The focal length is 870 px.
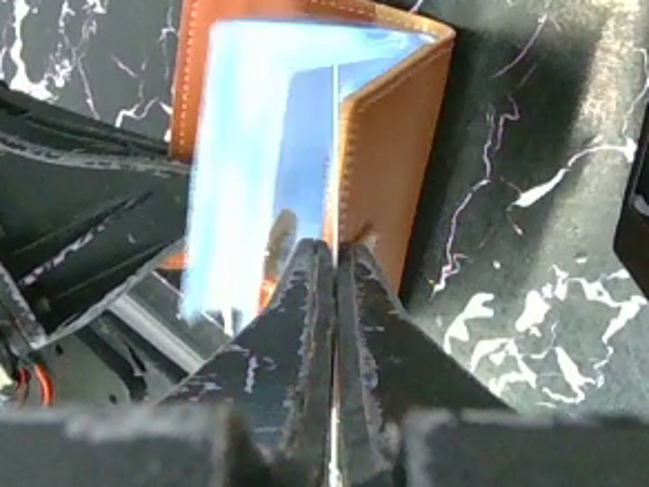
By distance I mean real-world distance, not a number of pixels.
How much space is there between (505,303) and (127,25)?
0.18 m

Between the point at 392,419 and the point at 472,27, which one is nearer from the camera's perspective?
the point at 392,419

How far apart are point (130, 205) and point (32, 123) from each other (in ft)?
0.13

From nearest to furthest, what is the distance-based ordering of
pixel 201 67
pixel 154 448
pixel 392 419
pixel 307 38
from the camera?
pixel 154 448 → pixel 392 419 → pixel 307 38 → pixel 201 67

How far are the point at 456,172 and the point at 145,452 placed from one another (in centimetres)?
23.7

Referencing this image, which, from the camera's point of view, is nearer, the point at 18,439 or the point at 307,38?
the point at 18,439

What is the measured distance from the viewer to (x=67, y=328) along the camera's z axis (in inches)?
10.56

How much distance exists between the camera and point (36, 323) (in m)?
0.26

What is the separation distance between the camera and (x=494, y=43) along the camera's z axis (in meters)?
0.24

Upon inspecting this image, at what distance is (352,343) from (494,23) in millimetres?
164

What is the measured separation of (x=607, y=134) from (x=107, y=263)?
156 mm

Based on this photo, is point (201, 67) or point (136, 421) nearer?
point (136, 421)

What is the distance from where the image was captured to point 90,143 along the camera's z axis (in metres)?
0.26

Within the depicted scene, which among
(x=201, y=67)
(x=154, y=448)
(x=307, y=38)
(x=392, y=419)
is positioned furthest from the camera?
(x=201, y=67)

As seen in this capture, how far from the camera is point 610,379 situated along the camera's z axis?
0.837 ft

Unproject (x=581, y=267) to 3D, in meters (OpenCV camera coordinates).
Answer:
(0.073, 0.007, 0.249)

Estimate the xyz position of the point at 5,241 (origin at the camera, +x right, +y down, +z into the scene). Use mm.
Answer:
(-93, -1, 256)

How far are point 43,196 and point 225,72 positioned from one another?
67 mm

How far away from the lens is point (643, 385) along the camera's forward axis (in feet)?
0.82

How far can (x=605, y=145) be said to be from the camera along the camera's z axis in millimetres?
233

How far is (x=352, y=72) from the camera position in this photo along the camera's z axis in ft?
0.76

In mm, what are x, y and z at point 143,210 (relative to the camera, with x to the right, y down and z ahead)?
(-57, -11, 275)

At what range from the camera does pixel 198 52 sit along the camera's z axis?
0.864 feet
